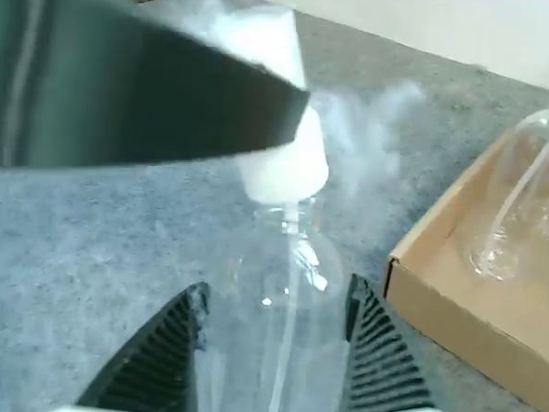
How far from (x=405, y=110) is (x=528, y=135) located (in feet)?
0.61

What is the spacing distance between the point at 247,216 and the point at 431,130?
0.18 m

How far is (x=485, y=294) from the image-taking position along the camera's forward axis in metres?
0.23

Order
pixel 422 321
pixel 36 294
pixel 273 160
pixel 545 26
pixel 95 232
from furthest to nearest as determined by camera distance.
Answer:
pixel 545 26 → pixel 95 232 → pixel 36 294 → pixel 422 321 → pixel 273 160

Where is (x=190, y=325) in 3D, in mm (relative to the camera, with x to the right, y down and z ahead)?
(-21, 30, 105)

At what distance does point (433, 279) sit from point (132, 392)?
0.20 m

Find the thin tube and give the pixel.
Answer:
(287, 339)

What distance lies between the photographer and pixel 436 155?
32.3 cm

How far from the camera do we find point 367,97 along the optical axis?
0.39 metres

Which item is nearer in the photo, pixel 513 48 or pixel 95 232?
pixel 95 232

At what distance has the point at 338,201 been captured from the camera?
29.2 cm

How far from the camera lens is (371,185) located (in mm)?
302

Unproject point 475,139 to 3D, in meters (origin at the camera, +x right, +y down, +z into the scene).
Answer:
(0.164, -0.054, 0.336)

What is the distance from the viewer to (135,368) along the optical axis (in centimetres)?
8.5

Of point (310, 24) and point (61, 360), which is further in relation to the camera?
point (310, 24)

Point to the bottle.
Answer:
(286, 257)

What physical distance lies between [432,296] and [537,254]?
0.10m

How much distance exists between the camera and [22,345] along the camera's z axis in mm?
225

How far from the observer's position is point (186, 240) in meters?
0.27
